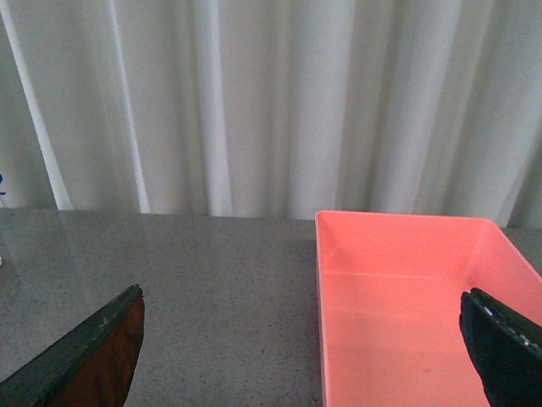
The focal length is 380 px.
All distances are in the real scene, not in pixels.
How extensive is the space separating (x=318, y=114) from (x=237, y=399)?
44.7cm

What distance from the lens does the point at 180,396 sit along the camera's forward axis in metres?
0.398

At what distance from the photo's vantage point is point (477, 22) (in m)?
0.572

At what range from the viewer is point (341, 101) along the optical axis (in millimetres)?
615

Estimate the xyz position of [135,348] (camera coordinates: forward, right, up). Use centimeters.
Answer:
(9.4, -3.4, -3.6)

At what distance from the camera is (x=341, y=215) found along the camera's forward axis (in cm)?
54.9

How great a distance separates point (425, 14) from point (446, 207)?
0.365 metres

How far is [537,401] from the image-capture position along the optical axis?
7.4 cm

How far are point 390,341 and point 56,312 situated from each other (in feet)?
1.444

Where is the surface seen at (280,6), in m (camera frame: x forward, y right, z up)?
(0.582, 0.014, 0.299)

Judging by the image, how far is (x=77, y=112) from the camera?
67.7cm

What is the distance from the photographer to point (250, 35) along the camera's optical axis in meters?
0.595

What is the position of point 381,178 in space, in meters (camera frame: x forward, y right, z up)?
(0.701, 0.202, 0.045)

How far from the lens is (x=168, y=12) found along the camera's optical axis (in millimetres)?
605

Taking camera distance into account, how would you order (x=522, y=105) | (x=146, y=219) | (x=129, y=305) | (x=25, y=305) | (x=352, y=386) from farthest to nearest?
(x=146, y=219), (x=522, y=105), (x=25, y=305), (x=352, y=386), (x=129, y=305)

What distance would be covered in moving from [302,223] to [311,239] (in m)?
0.058

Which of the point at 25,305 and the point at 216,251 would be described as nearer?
the point at 25,305

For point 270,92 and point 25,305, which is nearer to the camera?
point 25,305

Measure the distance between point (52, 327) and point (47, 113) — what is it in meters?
0.376

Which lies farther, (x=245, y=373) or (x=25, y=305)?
(x=25, y=305)

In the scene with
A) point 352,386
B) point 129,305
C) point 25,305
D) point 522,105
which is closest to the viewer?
point 129,305

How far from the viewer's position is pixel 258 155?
2.298 ft

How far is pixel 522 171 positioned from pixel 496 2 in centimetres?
27.1
